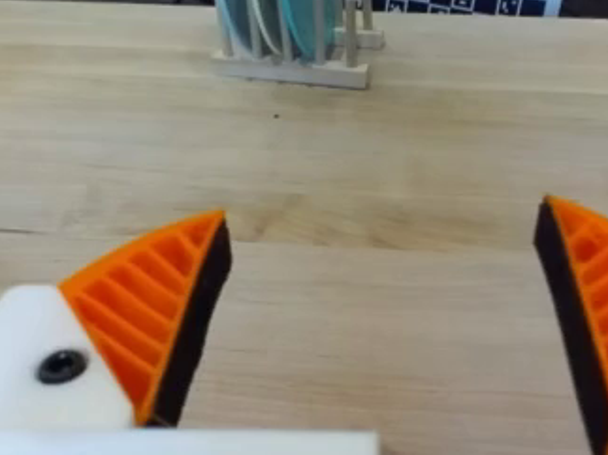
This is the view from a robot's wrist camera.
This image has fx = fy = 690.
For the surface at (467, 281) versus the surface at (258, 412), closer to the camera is the surface at (258, 412).
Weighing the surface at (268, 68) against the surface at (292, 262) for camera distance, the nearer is the surface at (292, 262).
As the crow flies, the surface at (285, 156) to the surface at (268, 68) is 10.4 cm.
